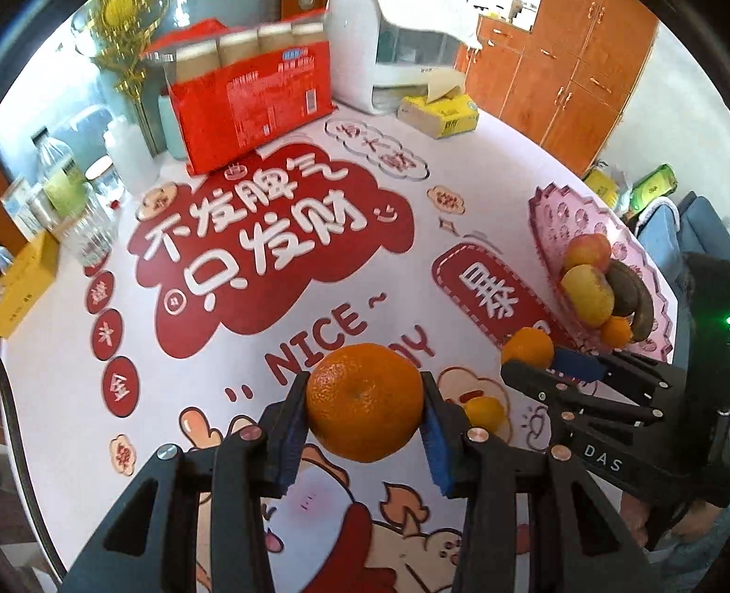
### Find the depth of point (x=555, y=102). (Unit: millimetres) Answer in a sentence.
From the viewpoint of this photo, point (x=555, y=102) is 1165 millimetres away.

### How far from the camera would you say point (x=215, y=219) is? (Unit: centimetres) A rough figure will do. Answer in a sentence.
From where the picture was taken, point (x=215, y=219) is about 31 centimetres away.

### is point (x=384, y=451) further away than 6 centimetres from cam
Yes

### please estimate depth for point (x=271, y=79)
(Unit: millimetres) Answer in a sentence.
The distance between the lens and point (x=271, y=79) is 314 millimetres.

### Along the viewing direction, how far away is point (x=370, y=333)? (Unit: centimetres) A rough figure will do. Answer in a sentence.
Point (x=370, y=333) lies at roughly 25 centimetres from the camera.

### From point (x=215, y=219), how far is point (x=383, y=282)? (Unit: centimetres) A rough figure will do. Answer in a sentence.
Between point (x=215, y=219) and point (x=383, y=282), the distance is 22 centimetres.

